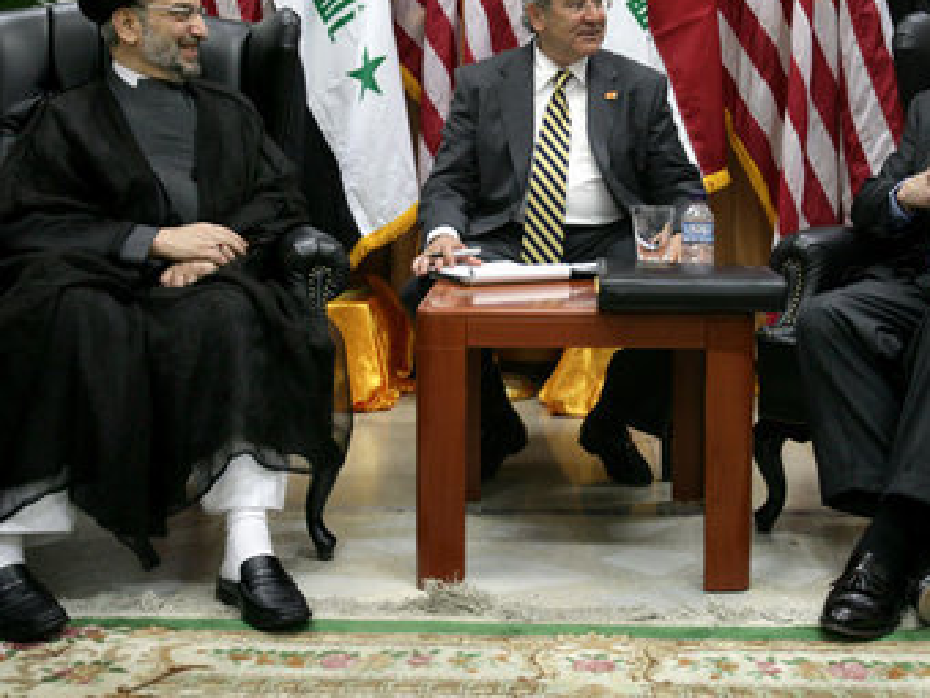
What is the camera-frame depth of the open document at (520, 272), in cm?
316.0
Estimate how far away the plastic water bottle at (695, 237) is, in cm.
314.6
